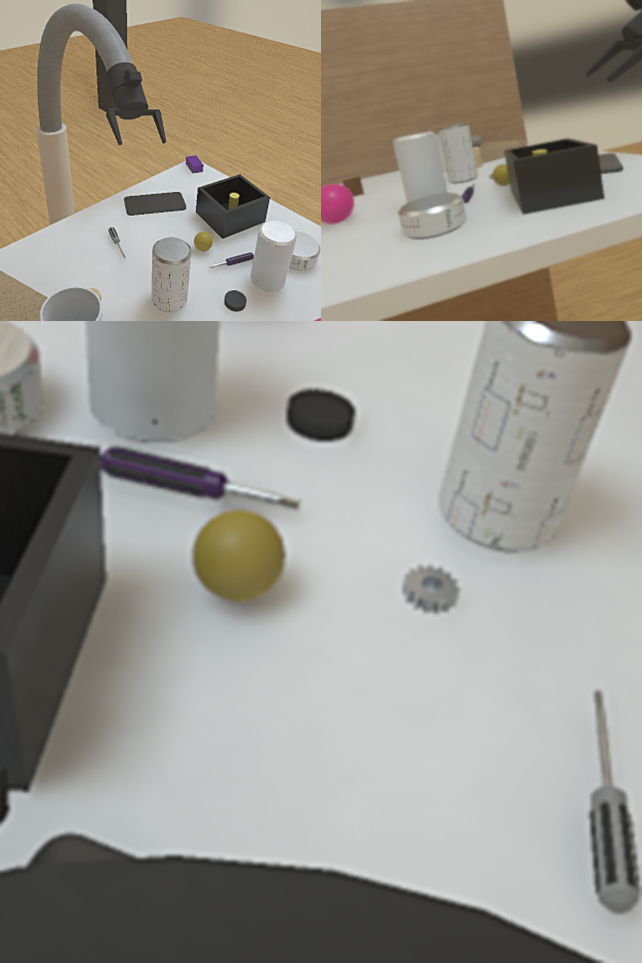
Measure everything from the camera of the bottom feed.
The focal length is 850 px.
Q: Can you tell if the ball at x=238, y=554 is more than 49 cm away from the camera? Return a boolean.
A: False
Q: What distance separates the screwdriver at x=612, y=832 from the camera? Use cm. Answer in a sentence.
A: The estimated depth of the screwdriver at x=612, y=832 from the camera is 30.4 cm.
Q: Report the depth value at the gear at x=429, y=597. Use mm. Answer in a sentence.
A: The gear at x=429, y=597 appears at a camera distance of 386 mm.
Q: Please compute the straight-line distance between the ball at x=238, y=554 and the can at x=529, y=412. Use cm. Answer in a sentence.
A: Measured in 3D, the distance from the ball at x=238, y=554 to the can at x=529, y=412 is 14.3 cm.
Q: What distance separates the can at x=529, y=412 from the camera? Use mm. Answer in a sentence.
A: From the lens, the can at x=529, y=412 is about 363 mm away.
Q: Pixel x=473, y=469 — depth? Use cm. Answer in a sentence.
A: The distance from the camera to pixel x=473, y=469 is 39.9 cm.
